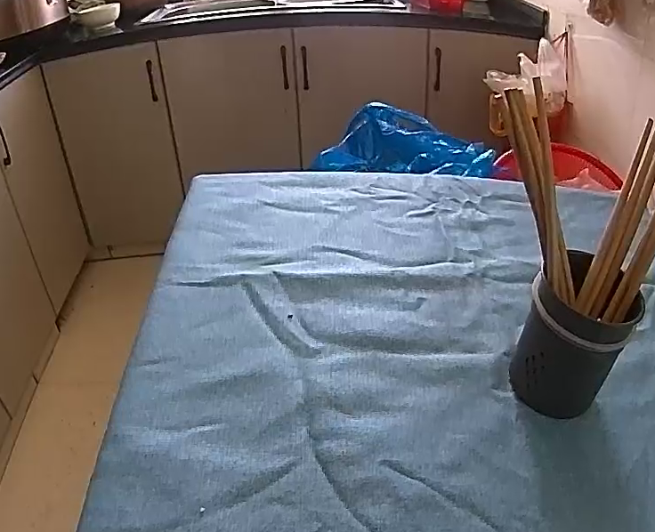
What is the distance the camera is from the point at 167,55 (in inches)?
55.20

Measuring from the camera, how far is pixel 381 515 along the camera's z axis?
308mm

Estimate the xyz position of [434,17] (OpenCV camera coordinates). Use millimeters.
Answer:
(306, -693, 1381)

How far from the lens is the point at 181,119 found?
4.966 feet

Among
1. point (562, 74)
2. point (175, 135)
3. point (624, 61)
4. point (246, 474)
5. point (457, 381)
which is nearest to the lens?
point (246, 474)

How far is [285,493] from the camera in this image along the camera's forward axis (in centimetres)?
31.9

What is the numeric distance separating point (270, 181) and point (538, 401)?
1.358ft

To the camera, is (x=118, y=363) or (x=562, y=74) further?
(x=118, y=363)

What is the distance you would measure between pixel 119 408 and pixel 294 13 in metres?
1.275

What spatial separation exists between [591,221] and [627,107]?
592mm

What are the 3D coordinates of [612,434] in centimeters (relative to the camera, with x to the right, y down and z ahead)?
(22.3, 11.4, 36.4)

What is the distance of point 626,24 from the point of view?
0.963 meters

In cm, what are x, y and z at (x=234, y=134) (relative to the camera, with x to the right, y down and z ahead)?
(-25.7, -38.8, 155.2)

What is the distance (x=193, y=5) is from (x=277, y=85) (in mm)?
477

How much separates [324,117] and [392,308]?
116.3 centimetres

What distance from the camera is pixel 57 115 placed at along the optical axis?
1463mm

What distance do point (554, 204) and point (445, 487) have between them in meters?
0.197

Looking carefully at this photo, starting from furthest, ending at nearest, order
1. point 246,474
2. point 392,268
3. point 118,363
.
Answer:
point 118,363
point 392,268
point 246,474

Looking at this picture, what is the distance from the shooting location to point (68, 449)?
1.144 metres

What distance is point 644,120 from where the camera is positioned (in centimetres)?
96.5

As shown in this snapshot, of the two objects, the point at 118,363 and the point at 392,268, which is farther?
the point at 118,363

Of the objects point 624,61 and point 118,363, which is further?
point 118,363

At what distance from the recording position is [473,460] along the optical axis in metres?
0.345
